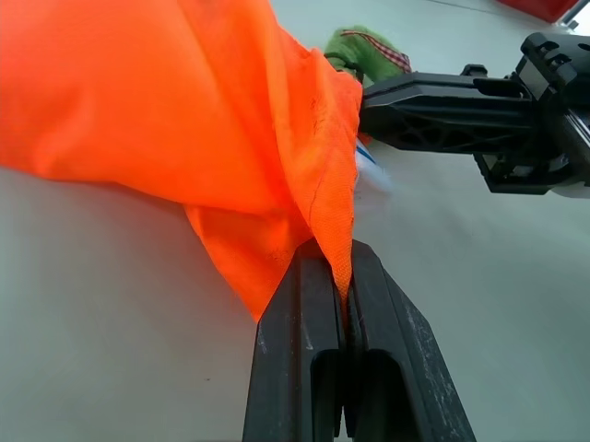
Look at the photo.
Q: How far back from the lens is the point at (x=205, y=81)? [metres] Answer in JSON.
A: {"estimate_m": 0.115}
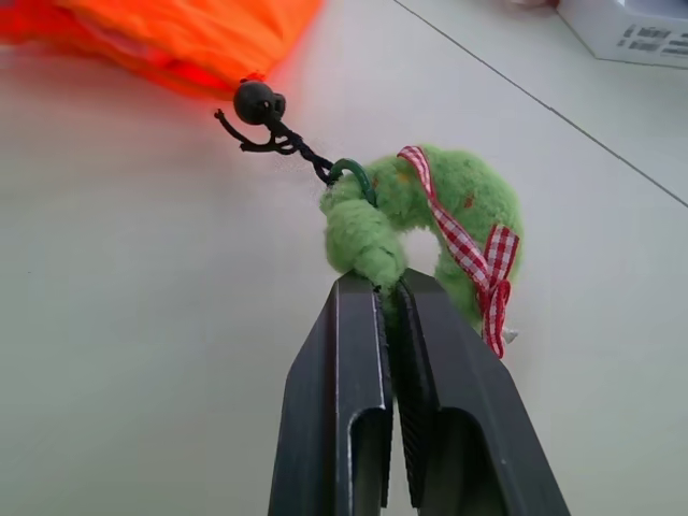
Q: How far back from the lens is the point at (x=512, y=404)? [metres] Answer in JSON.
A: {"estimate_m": 0.061}
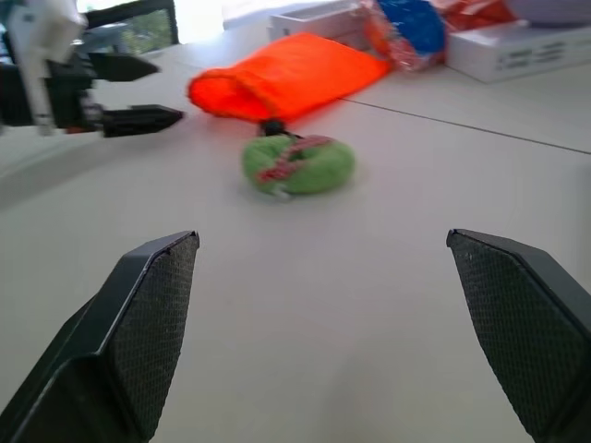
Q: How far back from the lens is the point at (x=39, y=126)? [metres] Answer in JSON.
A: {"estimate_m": 0.294}
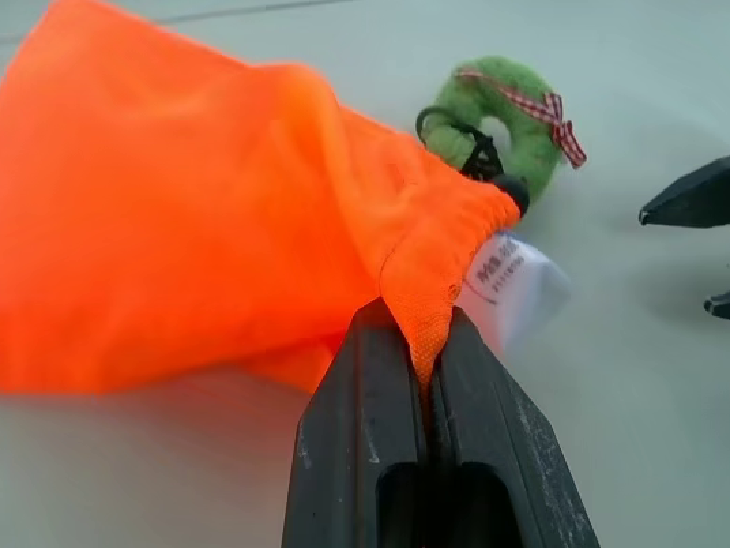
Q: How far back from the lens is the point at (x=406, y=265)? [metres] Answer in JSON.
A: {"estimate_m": 0.083}
